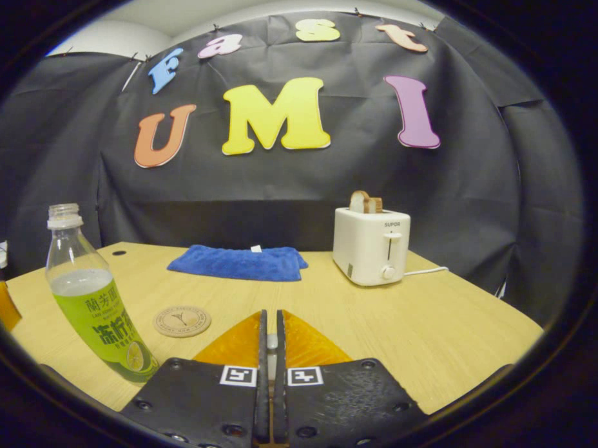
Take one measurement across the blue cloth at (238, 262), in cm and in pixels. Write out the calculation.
True size: about 35.8 cm
Opposite edges: (173, 261), (307, 264)
Size in the image = sqrt((307 - 173)^2 + (264 - 261)^2) = 134 px
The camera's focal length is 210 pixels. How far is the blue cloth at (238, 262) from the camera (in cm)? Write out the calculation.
Depth = focal length * true size / size in the image = 210 * 35.8 / 134 = 56.1 cm
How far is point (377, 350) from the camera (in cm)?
19.8
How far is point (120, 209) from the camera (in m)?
0.856
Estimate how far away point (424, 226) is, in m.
0.556
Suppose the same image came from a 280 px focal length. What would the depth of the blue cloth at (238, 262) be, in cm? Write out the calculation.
Depth = focal length * true size / size in the image = 280 * 35.8 / 134 = 74.8 cm
